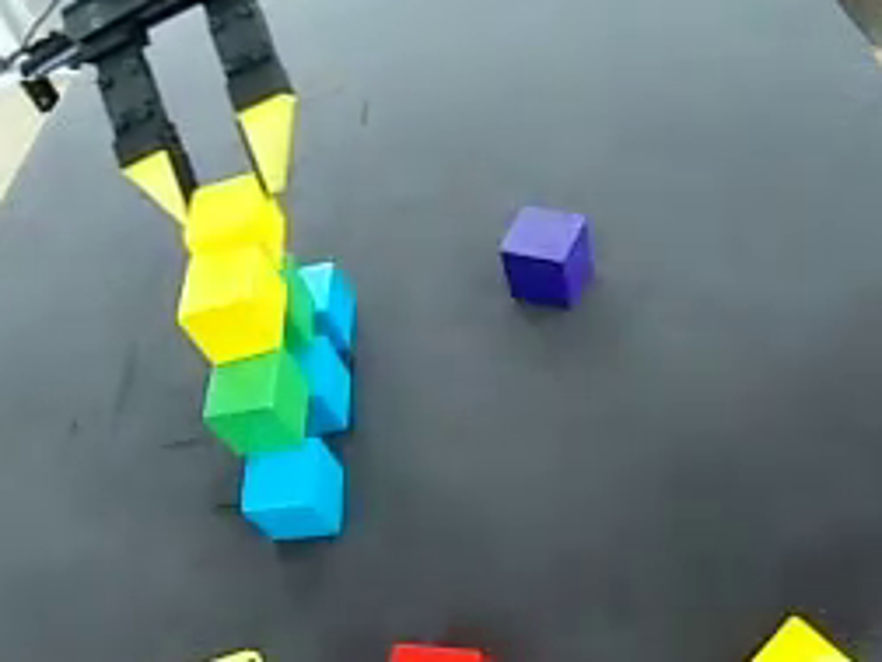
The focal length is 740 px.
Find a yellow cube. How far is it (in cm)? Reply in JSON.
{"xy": [236, 292], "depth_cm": 24.3}
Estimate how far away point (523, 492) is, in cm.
28.5
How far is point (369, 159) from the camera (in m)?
0.416
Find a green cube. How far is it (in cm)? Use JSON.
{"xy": [260, 397], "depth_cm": 25.2}
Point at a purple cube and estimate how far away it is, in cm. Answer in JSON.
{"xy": [547, 243], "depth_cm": 31.3}
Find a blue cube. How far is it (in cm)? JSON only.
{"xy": [292, 488], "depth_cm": 26.6}
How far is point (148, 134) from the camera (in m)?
0.250
